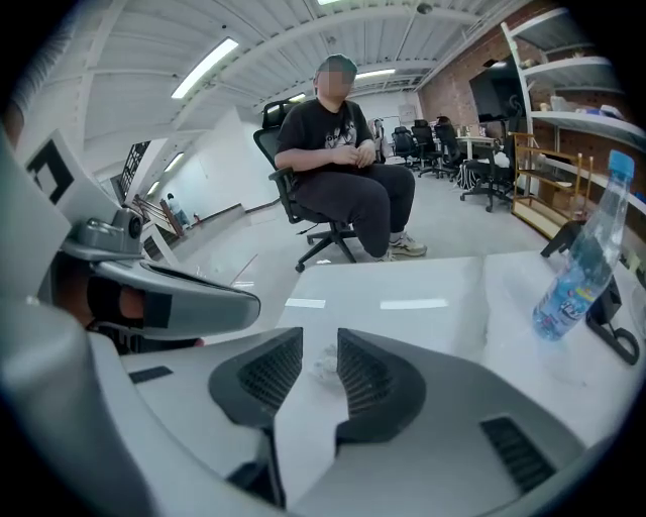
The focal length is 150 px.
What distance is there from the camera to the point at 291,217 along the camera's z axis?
2.834 feet

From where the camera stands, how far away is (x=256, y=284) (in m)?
1.114

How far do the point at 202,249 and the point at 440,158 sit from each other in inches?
195.84

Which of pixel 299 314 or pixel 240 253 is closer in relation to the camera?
pixel 299 314

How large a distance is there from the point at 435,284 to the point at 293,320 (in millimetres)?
247

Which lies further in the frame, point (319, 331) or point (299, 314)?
point (299, 314)

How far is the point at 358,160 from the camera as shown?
1.993 feet

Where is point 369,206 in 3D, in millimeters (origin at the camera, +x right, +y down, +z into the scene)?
(174, -179, 512)

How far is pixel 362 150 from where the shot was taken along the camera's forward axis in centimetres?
59.6

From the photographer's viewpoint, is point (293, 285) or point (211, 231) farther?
point (211, 231)

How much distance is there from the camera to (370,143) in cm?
66.9

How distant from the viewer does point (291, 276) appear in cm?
107.1

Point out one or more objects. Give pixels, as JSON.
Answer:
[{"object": "office chair", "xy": [287, 183]}, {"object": "tea bag", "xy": [325, 363]}]

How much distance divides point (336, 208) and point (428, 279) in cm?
44.1

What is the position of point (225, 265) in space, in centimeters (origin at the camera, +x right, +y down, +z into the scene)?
(-110.4, 9.4, 160.3)

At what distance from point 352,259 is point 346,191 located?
0.431m

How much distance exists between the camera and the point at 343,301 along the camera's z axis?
0.250 meters

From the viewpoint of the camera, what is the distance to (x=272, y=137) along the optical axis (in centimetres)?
85.7
